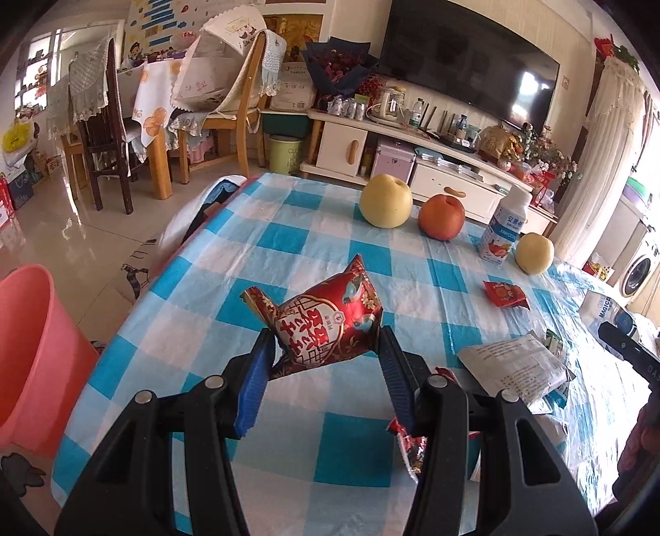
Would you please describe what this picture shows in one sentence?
A black two-jawed gripper holds a shiny red printed packet above a table with a blue-and-white checked cloth, fruit, a white bottle and wrappers, in a home with a television and a dining area behind.

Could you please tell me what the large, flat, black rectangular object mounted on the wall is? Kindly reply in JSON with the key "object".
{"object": "television"}

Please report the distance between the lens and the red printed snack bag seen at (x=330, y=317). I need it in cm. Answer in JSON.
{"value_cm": 11.2}

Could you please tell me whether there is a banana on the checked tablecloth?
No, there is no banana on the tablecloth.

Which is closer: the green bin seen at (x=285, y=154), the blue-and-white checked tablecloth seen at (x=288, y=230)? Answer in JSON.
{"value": "blue-and-white checked tablecloth"}

